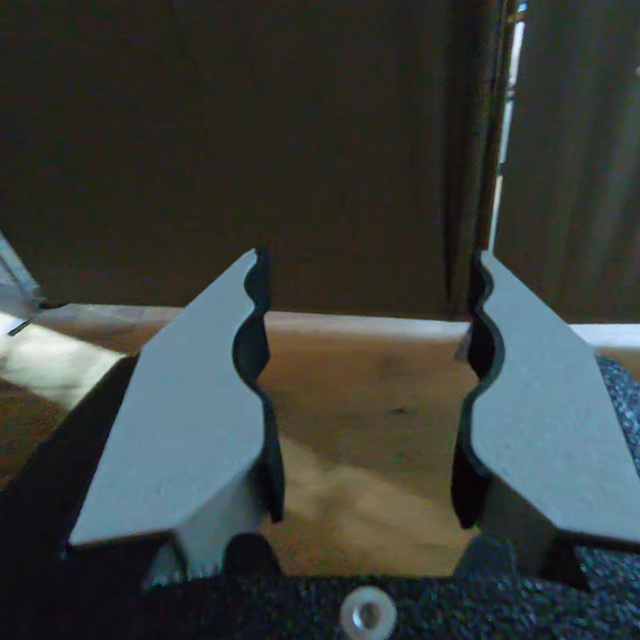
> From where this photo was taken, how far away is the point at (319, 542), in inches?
47.2 in
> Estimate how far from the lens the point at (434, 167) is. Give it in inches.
44.8 in
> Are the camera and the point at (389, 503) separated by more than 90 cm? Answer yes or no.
yes
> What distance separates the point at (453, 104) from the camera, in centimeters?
99.9 cm
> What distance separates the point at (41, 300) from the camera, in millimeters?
2063 mm
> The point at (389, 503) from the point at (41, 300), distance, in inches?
65.7 in
